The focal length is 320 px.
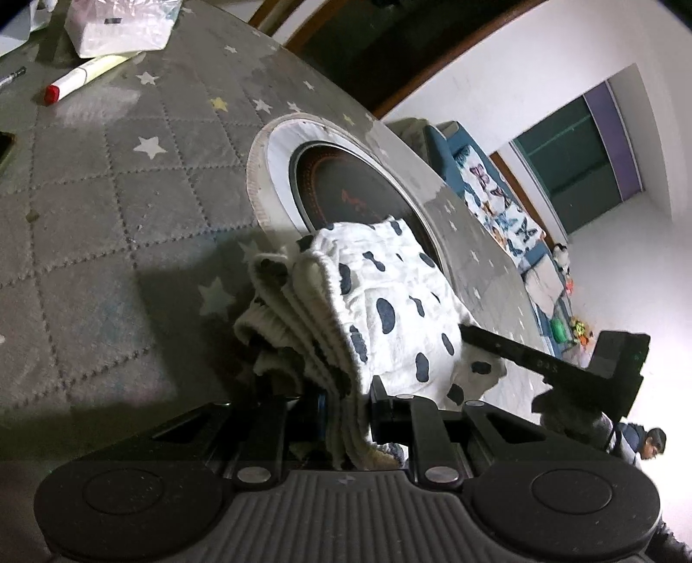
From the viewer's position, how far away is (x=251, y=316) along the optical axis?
138 millimetres

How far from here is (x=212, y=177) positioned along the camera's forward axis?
0.651 feet

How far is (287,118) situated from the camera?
1.019 ft

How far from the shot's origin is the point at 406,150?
1.889ft

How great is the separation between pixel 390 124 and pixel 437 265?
2067mm

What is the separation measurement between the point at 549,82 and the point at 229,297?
8.573ft

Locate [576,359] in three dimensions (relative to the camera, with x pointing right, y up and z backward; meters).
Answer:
(2.200, -0.517, -2.504)

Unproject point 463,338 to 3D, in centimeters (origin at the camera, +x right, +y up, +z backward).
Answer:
(11.7, -3.3, -31.1)

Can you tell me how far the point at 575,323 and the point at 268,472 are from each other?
365.3cm

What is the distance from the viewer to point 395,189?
0.43 meters

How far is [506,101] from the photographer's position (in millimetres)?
1772

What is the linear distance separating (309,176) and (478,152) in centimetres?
222.3

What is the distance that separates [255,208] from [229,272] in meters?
0.06

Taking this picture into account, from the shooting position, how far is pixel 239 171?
22.0cm

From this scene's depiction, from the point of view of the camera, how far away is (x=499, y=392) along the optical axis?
1.230 feet

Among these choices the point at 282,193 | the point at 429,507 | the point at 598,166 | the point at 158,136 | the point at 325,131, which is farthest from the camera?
the point at 598,166

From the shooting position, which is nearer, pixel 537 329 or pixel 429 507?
pixel 429 507

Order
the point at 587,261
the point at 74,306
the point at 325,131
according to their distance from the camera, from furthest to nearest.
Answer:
1. the point at 587,261
2. the point at 325,131
3. the point at 74,306

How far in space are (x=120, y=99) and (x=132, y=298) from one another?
0.17 m

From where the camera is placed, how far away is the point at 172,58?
8.52 inches

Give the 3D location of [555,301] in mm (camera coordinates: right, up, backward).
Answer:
(2158, 45, -2850)

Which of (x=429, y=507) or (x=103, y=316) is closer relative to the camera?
(x=429, y=507)

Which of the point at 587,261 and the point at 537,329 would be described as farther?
the point at 587,261
